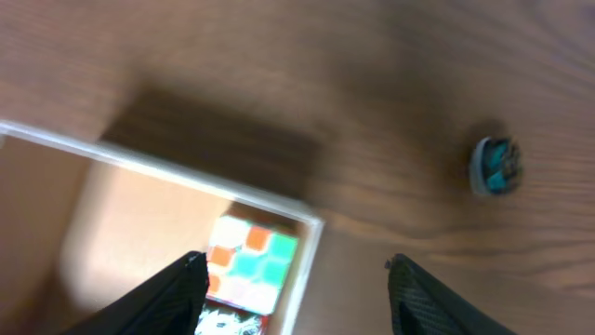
### Measure how far the cube at column 252, row 265 is from the gripper's fingertips. Use centimeters. Just the number.
12.6

